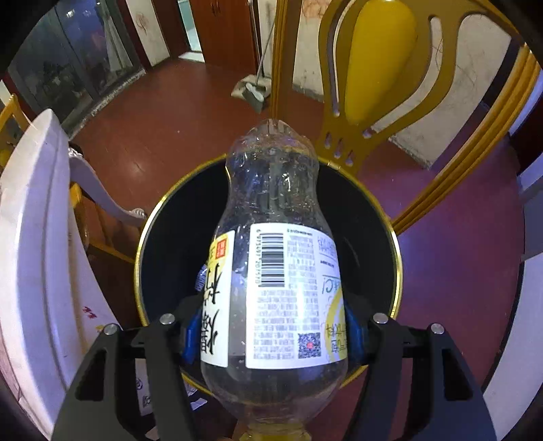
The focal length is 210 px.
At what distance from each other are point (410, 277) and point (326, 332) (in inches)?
37.66

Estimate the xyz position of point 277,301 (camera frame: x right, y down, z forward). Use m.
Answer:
(0.001, 0.028, 0.072)

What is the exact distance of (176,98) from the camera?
1.334 meters

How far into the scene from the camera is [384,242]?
17.6cm

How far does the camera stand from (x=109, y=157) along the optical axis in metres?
1.152

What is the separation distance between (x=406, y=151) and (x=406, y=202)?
0.374 m

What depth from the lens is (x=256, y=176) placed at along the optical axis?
0.332 feet

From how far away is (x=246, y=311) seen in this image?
71mm

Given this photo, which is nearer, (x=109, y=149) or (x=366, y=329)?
(x=366, y=329)

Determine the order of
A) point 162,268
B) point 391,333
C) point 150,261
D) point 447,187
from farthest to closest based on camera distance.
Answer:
point 447,187 → point 162,268 → point 150,261 → point 391,333

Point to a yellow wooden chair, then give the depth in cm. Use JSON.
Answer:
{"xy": [380, 68], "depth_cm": 20.7}

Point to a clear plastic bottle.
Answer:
[272, 237]

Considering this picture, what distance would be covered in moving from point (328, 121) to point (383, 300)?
33.1cm

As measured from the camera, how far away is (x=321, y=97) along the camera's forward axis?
117.3cm

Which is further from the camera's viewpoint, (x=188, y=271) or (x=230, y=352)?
(x=188, y=271)

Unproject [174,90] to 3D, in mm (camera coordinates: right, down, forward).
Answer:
(-881, -1169, 1395)

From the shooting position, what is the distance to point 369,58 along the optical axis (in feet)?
0.684

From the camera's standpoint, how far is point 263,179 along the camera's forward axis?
0.099 meters

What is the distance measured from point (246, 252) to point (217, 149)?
112.9cm
